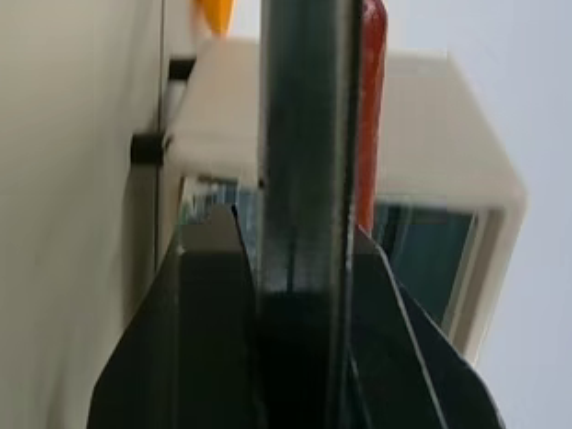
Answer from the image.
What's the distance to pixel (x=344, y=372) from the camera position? 6.3 centimeters.
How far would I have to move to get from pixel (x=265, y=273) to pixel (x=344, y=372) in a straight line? 1.1 centimeters.
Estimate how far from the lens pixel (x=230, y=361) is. 6.3 centimeters.
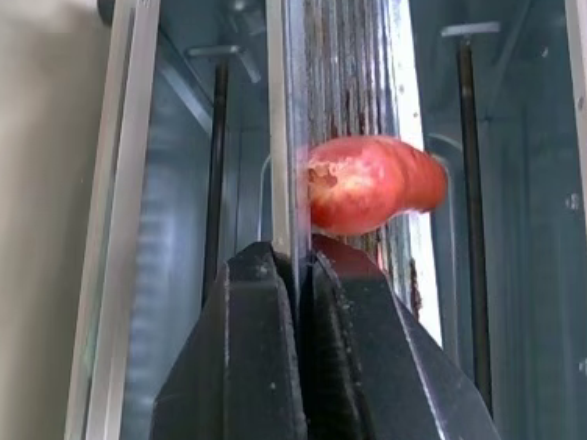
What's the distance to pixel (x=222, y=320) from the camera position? 6.8 centimeters.
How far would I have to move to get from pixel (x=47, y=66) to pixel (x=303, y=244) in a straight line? 20.0 centimeters.
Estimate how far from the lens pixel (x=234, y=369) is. 6.2 centimeters.
